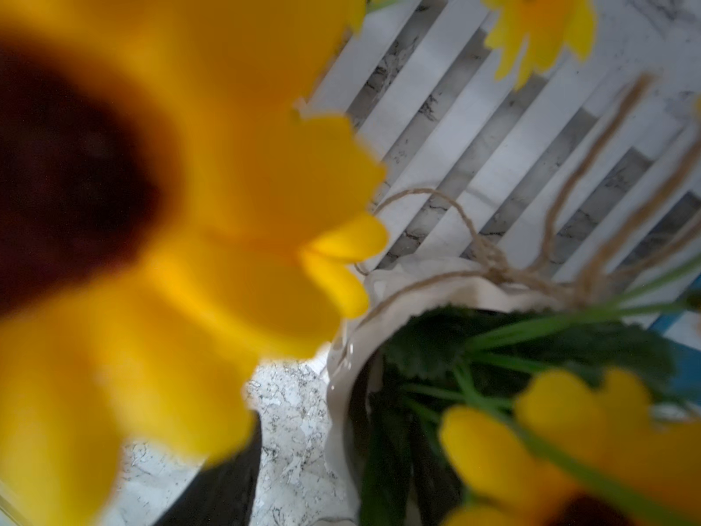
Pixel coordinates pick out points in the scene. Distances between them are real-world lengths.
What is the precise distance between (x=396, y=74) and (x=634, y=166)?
12.5cm

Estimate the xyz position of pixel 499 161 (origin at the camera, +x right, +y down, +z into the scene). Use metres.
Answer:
(0.076, -0.049, 0.158)

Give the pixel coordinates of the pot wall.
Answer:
[341, 378]

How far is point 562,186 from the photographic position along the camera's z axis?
15.8cm

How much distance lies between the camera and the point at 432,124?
0.160 metres

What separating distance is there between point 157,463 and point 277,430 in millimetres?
95

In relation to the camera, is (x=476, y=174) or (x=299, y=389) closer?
(x=476, y=174)

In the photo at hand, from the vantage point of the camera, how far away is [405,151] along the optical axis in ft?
0.531

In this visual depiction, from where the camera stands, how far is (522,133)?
15.6cm

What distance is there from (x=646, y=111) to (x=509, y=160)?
0.065m

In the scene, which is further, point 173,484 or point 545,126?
point 173,484

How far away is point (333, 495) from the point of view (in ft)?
0.647

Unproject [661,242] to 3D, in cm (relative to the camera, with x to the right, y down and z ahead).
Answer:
(15.7, -1.0, 16.3)

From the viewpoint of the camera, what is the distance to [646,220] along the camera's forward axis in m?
0.160

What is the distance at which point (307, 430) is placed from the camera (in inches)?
7.64

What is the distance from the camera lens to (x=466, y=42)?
0.505 ft

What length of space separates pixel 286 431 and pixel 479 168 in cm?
19.1

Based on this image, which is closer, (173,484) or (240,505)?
(240,505)
